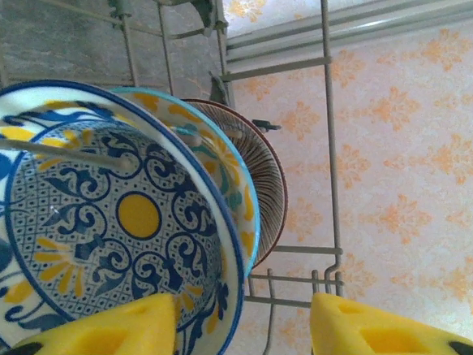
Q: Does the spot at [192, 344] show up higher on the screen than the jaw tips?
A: no
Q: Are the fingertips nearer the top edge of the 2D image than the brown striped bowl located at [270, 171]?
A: no
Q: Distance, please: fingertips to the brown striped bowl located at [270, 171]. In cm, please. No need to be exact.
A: 10 cm
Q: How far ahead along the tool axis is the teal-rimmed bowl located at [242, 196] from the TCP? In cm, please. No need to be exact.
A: 6 cm
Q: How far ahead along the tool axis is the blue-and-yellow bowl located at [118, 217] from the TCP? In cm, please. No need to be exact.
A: 7 cm
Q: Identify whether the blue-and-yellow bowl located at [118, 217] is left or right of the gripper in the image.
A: left
